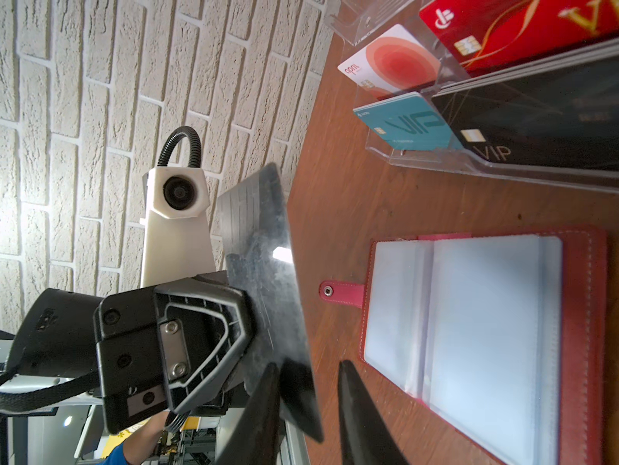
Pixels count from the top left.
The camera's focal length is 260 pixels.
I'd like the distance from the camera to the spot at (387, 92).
0.208 metres.
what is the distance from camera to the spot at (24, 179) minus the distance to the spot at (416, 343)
0.342 metres.
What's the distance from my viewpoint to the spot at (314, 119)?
0.523 metres.
